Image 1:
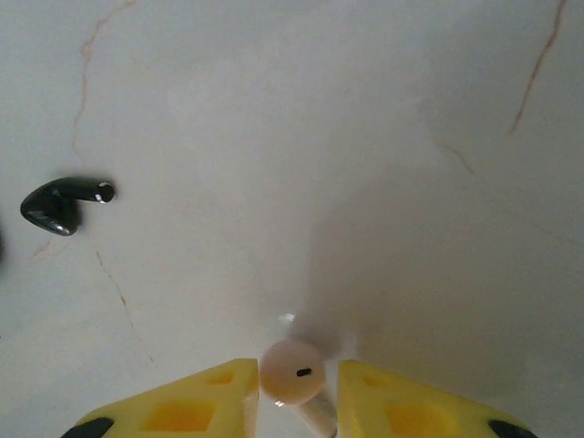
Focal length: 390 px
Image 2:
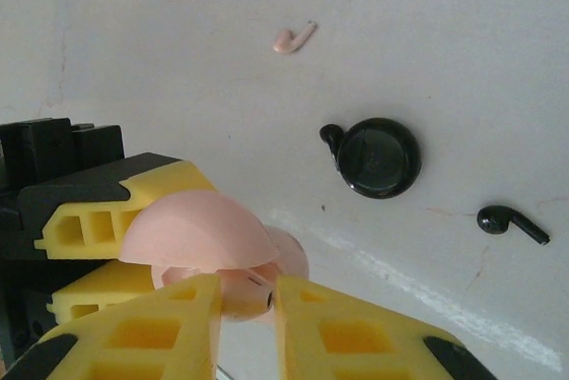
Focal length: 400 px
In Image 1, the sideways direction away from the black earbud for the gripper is right.
